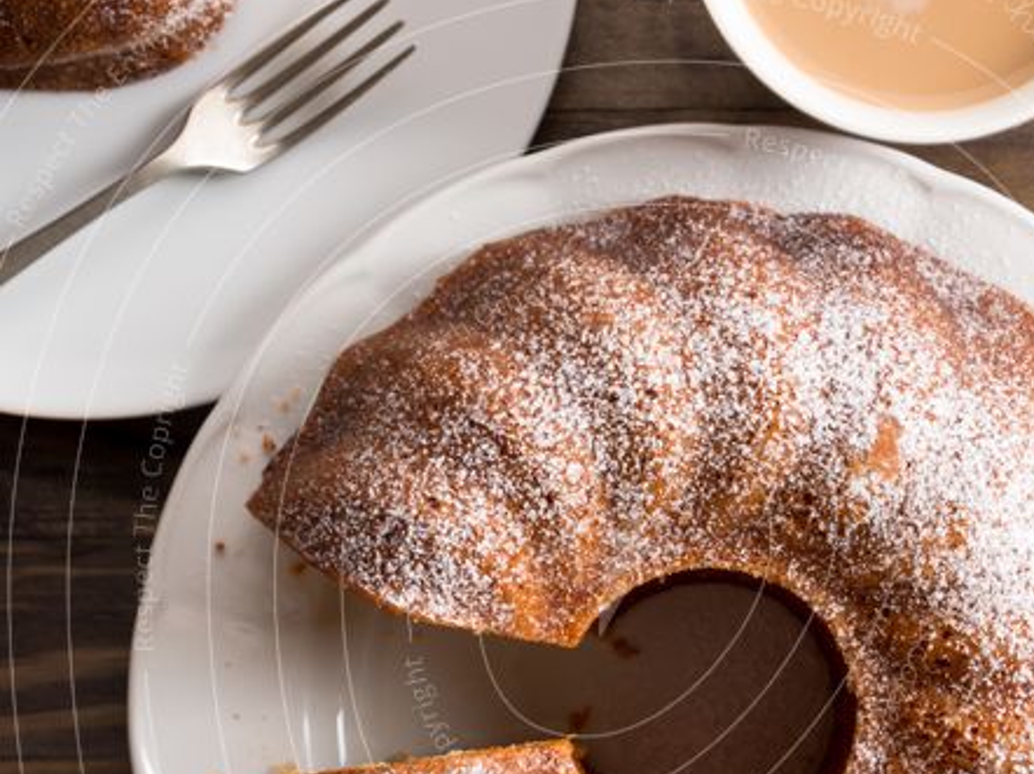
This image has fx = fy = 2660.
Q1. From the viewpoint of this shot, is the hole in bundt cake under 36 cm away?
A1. No.

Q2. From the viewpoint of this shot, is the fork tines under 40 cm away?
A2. No.

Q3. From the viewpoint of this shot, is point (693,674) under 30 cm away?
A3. No.

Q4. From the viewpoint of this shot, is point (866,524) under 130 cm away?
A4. Yes.

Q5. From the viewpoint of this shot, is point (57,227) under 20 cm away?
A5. No.

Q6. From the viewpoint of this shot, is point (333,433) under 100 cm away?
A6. Yes.

